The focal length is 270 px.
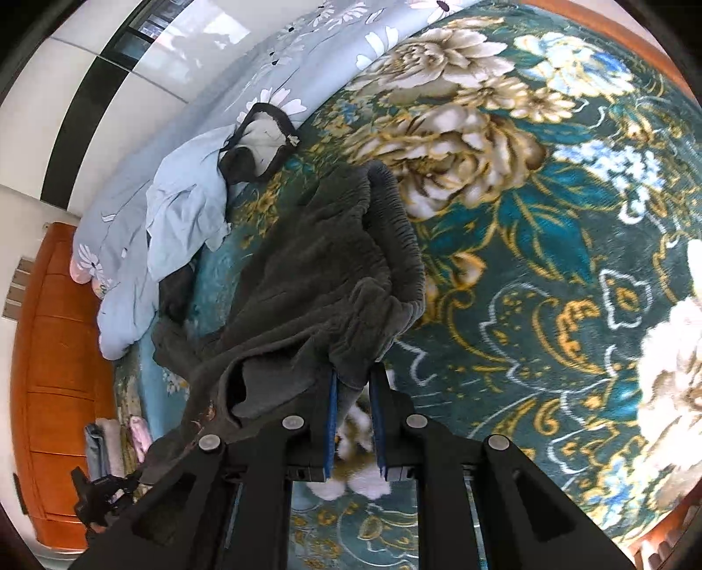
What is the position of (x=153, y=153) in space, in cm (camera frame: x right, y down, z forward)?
(-73.1, -54.9, 68.8)

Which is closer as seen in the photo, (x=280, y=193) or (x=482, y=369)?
(x=482, y=369)

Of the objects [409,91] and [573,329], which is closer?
[573,329]

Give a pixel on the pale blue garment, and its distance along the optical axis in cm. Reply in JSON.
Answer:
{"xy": [189, 211], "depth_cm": 40.9}

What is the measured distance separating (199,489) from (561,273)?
0.240 m

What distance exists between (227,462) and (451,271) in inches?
8.19

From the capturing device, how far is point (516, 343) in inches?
6.75

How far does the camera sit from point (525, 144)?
0.191 metres

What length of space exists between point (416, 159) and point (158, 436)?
79.8cm

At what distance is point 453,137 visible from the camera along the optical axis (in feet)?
0.779

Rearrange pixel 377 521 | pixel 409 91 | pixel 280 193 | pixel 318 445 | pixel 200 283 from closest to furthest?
pixel 318 445, pixel 377 521, pixel 409 91, pixel 280 193, pixel 200 283

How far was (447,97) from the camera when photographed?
25.1 cm

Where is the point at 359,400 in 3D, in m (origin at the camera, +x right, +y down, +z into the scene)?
(0.009, 0.092, 0.237)

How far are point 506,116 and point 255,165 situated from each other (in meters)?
0.381

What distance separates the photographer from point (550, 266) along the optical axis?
0.166 meters

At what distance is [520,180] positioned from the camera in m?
0.191

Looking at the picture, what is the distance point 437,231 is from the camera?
9.05 inches

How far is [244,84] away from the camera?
0.606 metres

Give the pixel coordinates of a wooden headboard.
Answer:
[57, 373]
